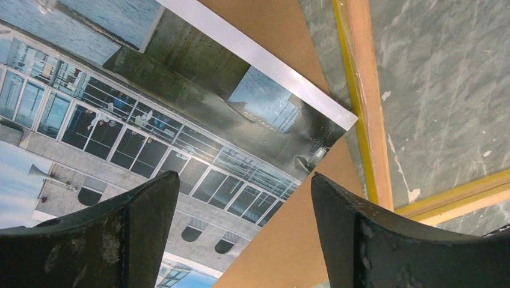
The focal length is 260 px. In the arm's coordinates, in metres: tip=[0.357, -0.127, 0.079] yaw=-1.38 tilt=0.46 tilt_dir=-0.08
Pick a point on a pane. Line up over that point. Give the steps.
Pane: at (34, 91)
Where the gripper would land: (236, 132)
Error right in the image: about -0.136 m
Error up in the image: about 0.036 m
Image right, in the arm's axes = (cos(yaw), sin(yaw)) = (cos(-1.38), sin(-1.38)) = (0.190, -0.982)
Image up, in the arm's axes = (-sin(yaw), cos(yaw)) = (0.982, 0.190)
Move = error right * image right + error up * image up = -0.136 * (0.190, -0.982) + 0.036 * (0.982, 0.190) = (0.010, 0.140) m
New position = tip + move = (0.357, -0.127) + (0.010, 0.140) = (0.367, 0.013) m
Distance to move = sqrt(0.010^2 + 0.140^2) = 0.140 m
Already lined up (within 0.02 m)? 0.140 >= 0.02, so no
